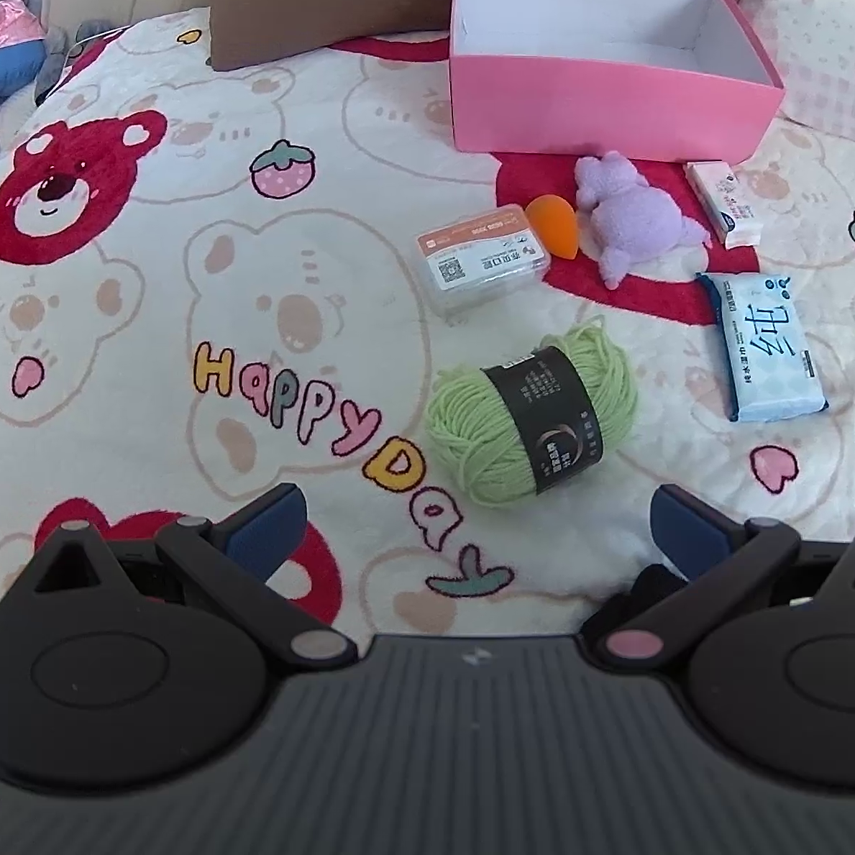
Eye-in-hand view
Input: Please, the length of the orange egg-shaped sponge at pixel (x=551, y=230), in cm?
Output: Approximately 5.4 centimetres
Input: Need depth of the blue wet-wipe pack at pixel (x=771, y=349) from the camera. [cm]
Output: Approximately 35.5 centimetres
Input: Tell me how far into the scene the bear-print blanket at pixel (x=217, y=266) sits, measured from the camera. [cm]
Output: Approximately 39.8 centimetres
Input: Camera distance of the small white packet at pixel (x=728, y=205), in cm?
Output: Approximately 41.4 centimetres
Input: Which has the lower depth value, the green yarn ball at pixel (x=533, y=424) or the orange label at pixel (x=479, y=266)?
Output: The green yarn ball
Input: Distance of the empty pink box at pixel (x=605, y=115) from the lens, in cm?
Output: Approximately 40.6 centimetres
